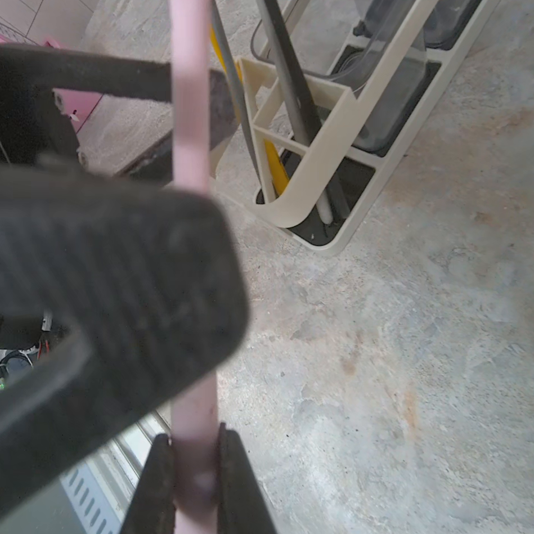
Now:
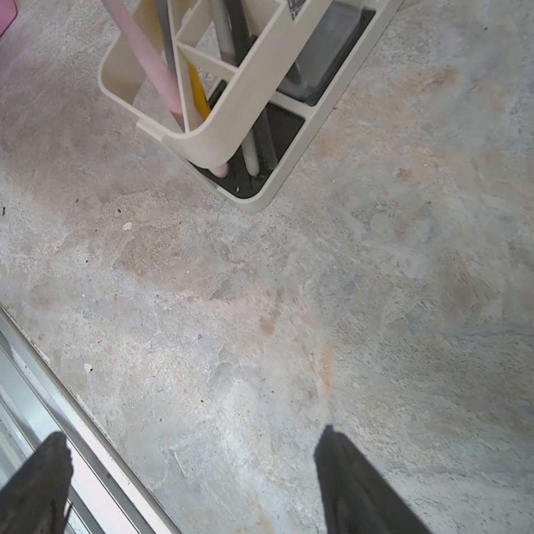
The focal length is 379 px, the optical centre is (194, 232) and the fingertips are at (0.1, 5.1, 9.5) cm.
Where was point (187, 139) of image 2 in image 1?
[265, 208]
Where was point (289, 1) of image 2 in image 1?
[352, 87]
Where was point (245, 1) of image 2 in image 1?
[312, 85]
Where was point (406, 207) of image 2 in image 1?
[486, 250]
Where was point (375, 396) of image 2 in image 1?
[464, 440]
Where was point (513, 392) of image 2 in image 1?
out of view
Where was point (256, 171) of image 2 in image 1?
[329, 219]
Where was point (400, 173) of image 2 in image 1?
[478, 216]
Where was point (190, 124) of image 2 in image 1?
[268, 195]
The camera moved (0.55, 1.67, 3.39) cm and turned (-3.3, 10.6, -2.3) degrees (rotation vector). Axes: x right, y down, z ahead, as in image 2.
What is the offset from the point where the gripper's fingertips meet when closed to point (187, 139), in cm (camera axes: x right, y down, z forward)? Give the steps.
Match in image 1: (265, 208)
Lens distortion: small, but non-square pixels can throw off triangulation
Depth ~ 17.6 cm
Right of the camera ~ -0.3 cm
Down from the camera ~ -4.0 cm
From the fingertips = (right, down, depth) - fingertips = (-0.3, -4.0, 17.6) - (0.1, 5.1, 9.5) = (-0.4, -9.1, 8.1) cm
Would closing now pinch that exact spot? no
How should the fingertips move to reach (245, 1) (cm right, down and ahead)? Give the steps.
Match in image 1: (312, 85)
Lens distortion: small
Without the rotation = (312, 85) rotated by (3.3, -10.6, 2.3) degrees = (246, 69)
Parallax in y = 69 - 1 = 68 px
Pixels from centre = 69 - 232 = -163 px
Depth = (focal length * move down - pixels from centre * move ahead) / parallax = (379 * 1.67 - (-163) * 3.39) / 68 = (632.93 - (-552.57)) / 68 = 1185.5 / 68 = 17.4 cm
Right of the camera ~ 2.4 cm
Down from the camera ~ -9.9 cm
From the fingertips = (right, down, depth) - fingertips = (2.4, -9.9, 17.4) - (0.1, 5.1, 9.5) = (2.3, -15.0, 7.9) cm
Would closing now pinch that exact spot? no
